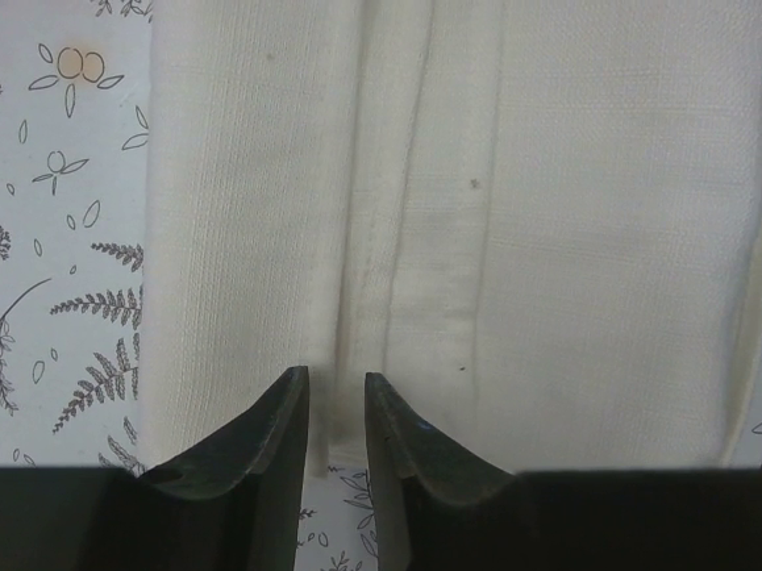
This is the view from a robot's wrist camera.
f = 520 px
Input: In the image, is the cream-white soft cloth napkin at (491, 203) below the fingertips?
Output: No.
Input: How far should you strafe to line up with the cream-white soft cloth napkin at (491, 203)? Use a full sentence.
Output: In the left-right direction, the cream-white soft cloth napkin at (491, 203) is displaced from the claw by 2 inches right.
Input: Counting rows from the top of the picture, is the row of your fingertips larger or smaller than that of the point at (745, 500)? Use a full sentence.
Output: The row number is smaller for the fingertips.
